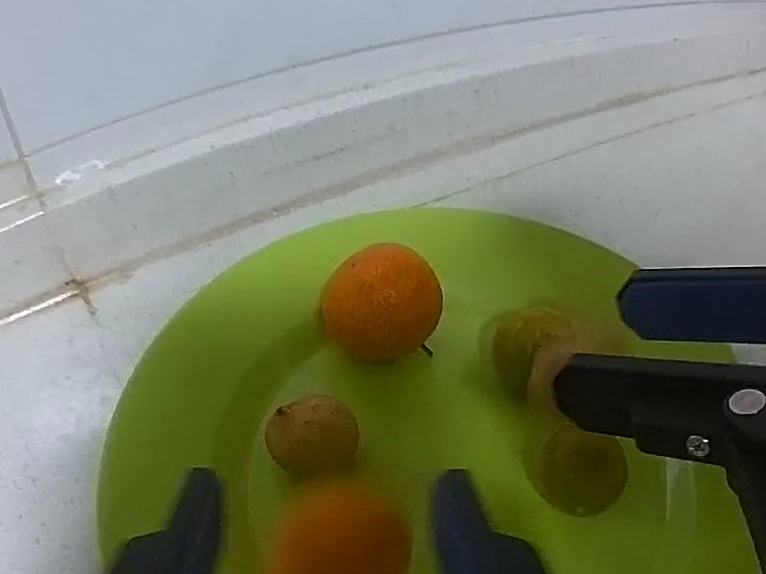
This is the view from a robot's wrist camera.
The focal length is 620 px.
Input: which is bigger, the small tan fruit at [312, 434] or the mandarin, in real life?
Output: mandarin
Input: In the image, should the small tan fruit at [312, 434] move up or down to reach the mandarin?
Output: up
